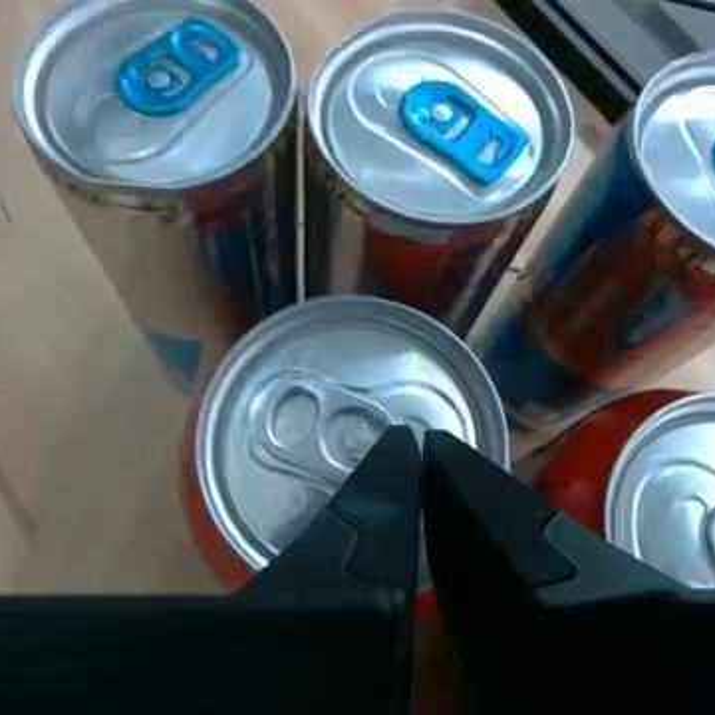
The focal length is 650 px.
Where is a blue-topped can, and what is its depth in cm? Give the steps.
Position in the image: (155, 100)
Opposite edges: (79, 225), (294, 97)
Size in pixels = √((294 - 79)² + (225 - 97)²) = 250 px
Actual size ≈ 5.0 cm
Distance = focal length × actual size / size in pixels = 650 × 5.0 / 250 = 13.0 cm
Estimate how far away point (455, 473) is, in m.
0.086
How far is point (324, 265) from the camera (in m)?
0.150
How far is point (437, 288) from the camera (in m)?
0.141
